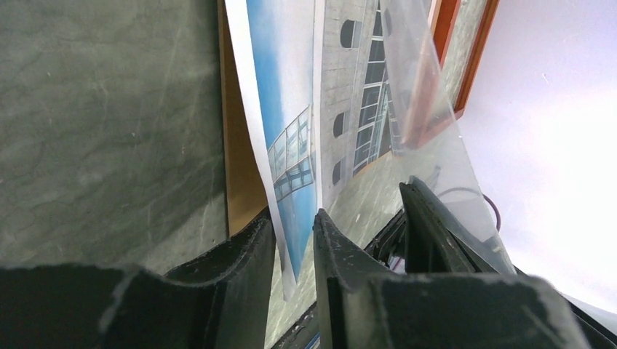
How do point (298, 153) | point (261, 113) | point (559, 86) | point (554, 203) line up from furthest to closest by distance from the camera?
point (554, 203) > point (559, 86) > point (298, 153) > point (261, 113)

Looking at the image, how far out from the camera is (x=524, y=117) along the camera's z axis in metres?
0.634

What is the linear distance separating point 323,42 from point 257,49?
61 mm

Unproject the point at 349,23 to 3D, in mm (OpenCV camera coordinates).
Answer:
(27, -98, 200)

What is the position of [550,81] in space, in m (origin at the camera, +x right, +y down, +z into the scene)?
(0.464, -0.183, 0.593)

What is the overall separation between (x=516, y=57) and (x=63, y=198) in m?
0.747

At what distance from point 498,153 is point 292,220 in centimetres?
66.8

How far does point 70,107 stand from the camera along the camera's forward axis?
9.4 centimetres

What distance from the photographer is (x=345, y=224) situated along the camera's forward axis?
335mm

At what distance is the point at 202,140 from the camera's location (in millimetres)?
139

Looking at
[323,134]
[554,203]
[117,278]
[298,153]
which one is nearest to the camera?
[117,278]

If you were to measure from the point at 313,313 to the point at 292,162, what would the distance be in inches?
9.10

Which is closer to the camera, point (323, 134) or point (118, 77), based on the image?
point (118, 77)

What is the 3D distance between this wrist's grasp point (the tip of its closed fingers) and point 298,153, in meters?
0.045

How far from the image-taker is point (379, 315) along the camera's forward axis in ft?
0.116

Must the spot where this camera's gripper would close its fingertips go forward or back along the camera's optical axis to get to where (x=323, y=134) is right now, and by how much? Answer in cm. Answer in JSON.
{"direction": "forward", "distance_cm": 6.9}

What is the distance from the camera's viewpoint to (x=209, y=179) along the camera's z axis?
15.1cm

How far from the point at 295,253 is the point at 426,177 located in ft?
0.305

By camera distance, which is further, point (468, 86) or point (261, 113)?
point (468, 86)

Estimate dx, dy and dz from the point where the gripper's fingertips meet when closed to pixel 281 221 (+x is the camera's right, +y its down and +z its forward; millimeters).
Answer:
(-7, 5, 11)

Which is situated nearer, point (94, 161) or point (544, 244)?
point (94, 161)

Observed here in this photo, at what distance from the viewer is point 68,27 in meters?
0.087

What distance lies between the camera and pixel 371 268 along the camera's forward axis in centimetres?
8.0

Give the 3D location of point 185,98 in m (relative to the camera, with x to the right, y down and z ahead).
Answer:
(-0.049, -0.031, 0.125)

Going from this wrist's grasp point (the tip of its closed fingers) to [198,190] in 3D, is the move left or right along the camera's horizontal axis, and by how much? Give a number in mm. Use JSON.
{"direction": "left", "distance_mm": 45}

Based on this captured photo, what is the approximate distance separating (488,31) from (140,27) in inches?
26.72

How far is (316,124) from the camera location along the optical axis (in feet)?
0.662
